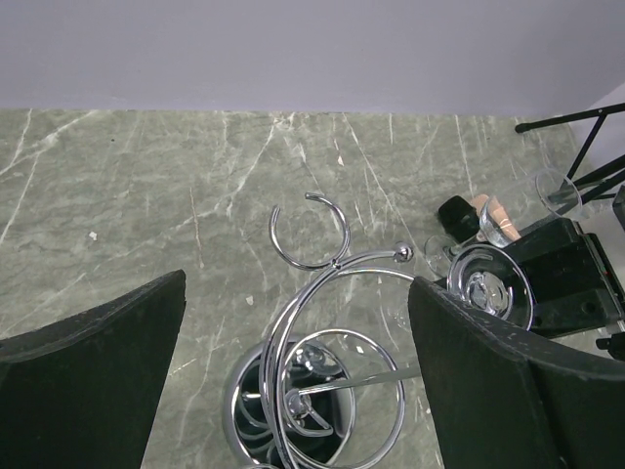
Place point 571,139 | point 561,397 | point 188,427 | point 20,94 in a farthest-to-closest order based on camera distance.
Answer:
point 571,139 → point 20,94 → point 188,427 → point 561,397

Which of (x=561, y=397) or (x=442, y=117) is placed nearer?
(x=561, y=397)

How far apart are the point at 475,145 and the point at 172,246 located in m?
0.56

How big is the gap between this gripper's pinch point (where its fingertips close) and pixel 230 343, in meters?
0.30

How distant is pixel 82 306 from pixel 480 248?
14.78 inches

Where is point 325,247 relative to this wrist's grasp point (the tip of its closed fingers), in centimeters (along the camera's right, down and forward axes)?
(2.5, -0.4, 35.7)

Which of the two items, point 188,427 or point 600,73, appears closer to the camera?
point 188,427

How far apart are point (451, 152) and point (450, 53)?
0.544 feet

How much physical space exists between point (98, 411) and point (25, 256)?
1.247 ft

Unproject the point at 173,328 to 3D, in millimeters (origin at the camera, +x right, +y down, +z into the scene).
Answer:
(-49, 33, 136)

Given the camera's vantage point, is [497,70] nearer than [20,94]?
No

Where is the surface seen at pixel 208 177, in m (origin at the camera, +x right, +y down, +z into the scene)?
(-0.131, -0.076, 0.488)

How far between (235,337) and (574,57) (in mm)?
724

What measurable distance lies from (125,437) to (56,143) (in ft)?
1.46

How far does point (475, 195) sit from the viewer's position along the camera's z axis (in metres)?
0.64

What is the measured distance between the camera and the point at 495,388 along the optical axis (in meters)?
0.08

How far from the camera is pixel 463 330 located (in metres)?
0.10

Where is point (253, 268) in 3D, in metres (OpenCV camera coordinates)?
(-0.070, 0.038, 0.462)

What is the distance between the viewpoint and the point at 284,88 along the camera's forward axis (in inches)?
21.18

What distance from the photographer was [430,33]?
520 millimetres

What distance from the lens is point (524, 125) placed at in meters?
0.74

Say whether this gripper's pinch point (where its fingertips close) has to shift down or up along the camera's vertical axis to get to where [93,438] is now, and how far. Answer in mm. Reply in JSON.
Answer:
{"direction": "down", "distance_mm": 29}

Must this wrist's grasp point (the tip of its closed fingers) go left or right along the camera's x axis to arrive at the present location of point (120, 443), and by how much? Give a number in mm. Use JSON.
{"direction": "left", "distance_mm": 45}

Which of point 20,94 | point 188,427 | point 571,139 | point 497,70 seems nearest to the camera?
point 188,427

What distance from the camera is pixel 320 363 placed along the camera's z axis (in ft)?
1.42

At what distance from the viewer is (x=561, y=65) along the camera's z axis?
0.67m

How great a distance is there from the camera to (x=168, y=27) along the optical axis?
41.2 centimetres
